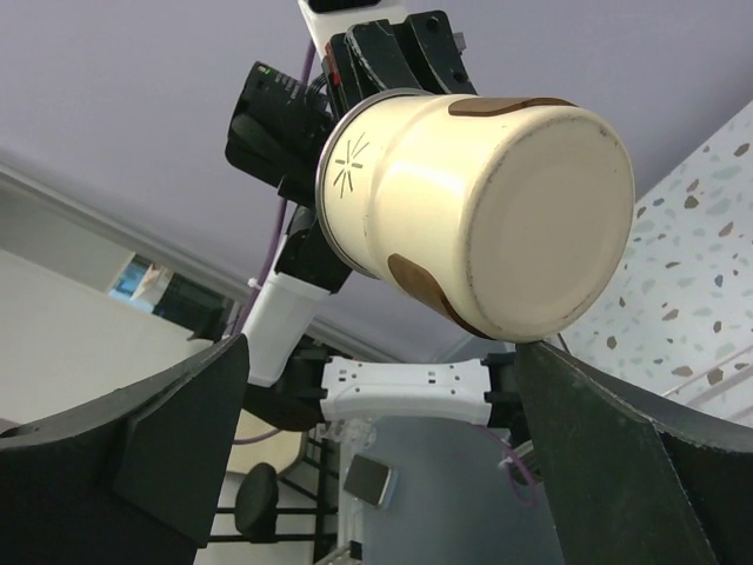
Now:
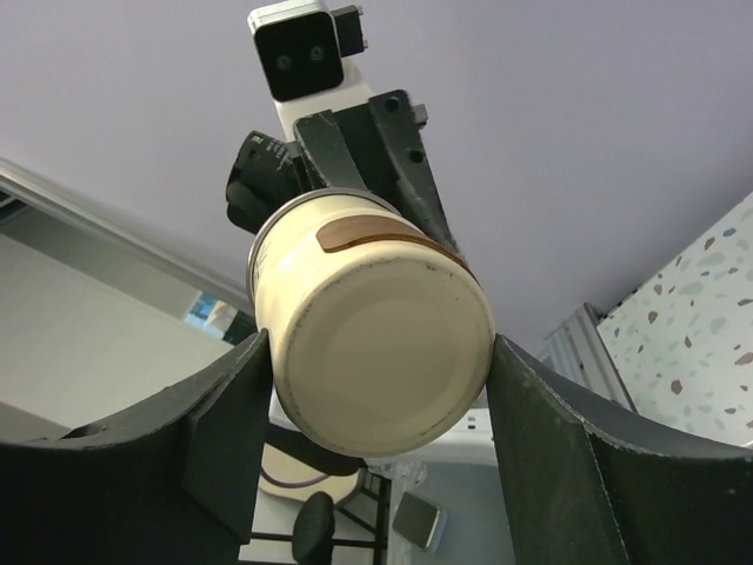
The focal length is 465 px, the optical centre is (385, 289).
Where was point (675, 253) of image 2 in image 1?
hidden
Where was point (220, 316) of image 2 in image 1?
[149, 289]
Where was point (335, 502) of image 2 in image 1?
[278, 472]
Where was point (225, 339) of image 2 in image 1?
[155, 313]
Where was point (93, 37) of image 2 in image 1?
out of view
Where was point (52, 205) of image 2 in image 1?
out of view
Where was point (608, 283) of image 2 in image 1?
hidden
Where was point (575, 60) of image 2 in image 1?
[529, 30]
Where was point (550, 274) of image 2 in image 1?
hidden
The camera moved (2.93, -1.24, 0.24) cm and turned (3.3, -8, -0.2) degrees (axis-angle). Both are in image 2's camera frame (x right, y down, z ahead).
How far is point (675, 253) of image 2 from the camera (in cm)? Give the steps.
Same point in image 1: hidden, so can't triangulate
Depth ≈ 69.2 cm
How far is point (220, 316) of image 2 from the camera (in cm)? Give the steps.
Same point in image 1: (149, 289)
Lens distortion: small
Corrected for the turn = (149, 289) rotated by (-3.3, 8, 0.2) degrees = (225, 314)
Shift in x = 225 − 220 = 5 px, too small to triangulate
Depth ≈ 305.4 cm
